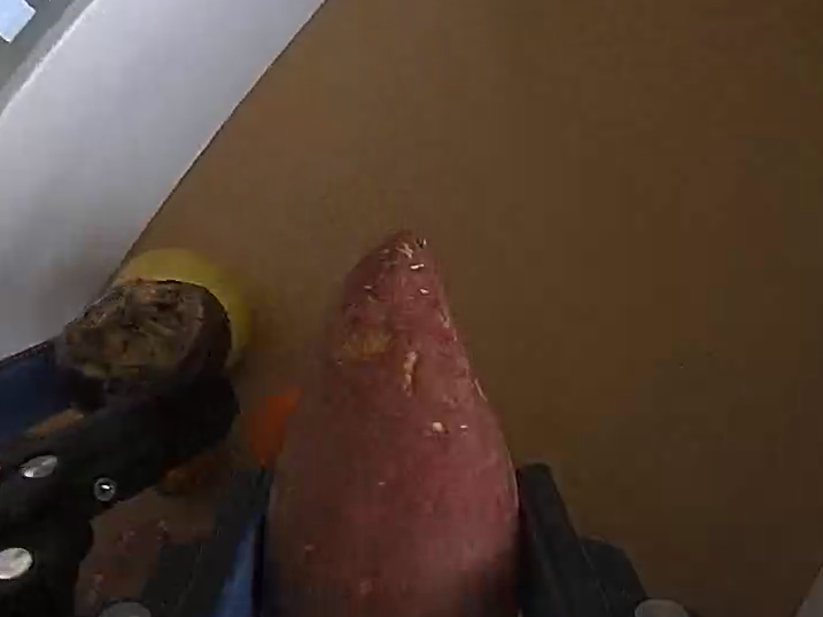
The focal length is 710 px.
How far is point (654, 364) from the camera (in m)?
0.20
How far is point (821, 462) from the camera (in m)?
0.17
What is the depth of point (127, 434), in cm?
12.6
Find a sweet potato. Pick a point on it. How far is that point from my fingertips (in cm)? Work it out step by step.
Where the fingertips would meet: pixel (395, 498), depth ≈ 12.9 cm
Sweet potato: pixel (393, 506), depth ≈ 9.3 cm
Ahead = object depth − fingertip depth = 9.3 − 12.9 = -3.6 cm
Right of the fingertips ≈ -0.1 cm
Down from the fingertips ≈ -0.9 cm
Straight-line distance = √(ahead² + right² + down²) = √((-3.6)² + (-0.1)² + (-0.9)²) = 3.7 cm
